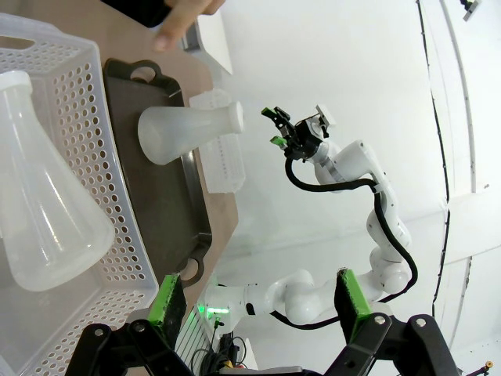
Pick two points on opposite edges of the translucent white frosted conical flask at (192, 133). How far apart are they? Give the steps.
Physical span ~ 17.1 cm
Edges: (139, 137), (242, 130)
Span in the image = sqrt((242 - 139)**2 + (137 - 130)**2) = 103 px
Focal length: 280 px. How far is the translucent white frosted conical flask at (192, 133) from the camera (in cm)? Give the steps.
Depth = focal length * physical span / span in the image = 280 * 17.1 / 103 = 46.5 cm
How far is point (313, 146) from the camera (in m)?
0.71
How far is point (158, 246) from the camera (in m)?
0.46
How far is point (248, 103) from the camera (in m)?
1.59
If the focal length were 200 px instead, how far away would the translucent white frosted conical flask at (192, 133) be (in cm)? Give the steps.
Depth = focal length * physical span / span in the image = 200 * 17.1 / 103 = 33.2 cm
